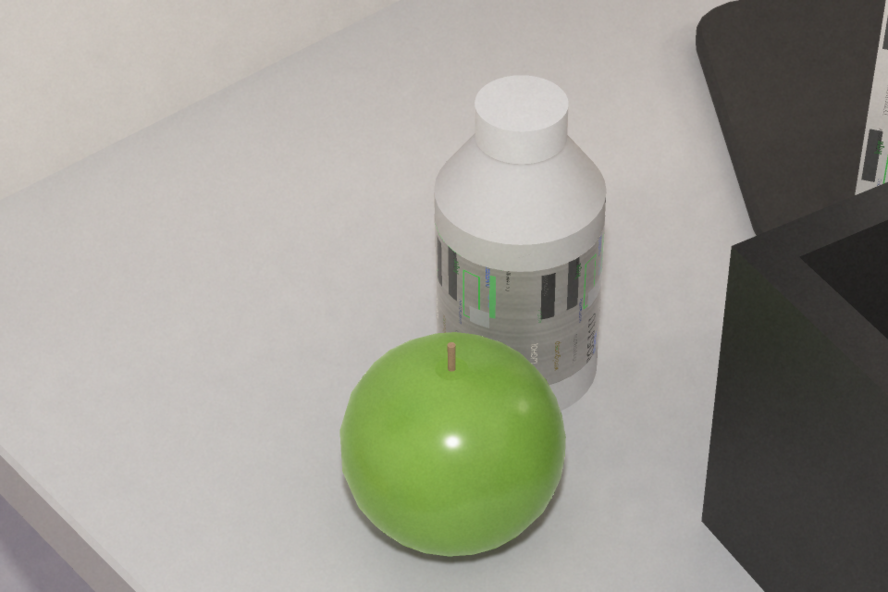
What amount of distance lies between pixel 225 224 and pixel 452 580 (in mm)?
199

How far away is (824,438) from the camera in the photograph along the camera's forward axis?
0.587 metres

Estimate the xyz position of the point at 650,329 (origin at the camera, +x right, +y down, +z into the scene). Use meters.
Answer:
(0.075, 0.012, 0.745)

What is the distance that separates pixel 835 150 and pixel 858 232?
0.211 m

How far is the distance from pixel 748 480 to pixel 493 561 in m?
0.088

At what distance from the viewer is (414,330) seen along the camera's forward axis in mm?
746

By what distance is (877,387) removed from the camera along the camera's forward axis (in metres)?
0.553

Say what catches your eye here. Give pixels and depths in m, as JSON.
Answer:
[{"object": "bottle", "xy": [524, 234], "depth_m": 0.658}]

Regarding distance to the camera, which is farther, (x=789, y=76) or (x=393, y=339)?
(x=789, y=76)

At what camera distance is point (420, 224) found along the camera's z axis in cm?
79.1

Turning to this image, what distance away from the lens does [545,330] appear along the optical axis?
2.248ft

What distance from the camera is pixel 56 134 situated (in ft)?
2.647

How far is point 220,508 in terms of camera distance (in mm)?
683

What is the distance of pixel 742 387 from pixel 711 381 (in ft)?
0.345

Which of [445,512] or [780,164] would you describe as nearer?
[445,512]

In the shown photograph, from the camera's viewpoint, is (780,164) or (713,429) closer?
(713,429)

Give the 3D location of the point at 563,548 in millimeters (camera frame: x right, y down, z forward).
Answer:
(39, 82, 668)

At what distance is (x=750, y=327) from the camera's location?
0.603 meters
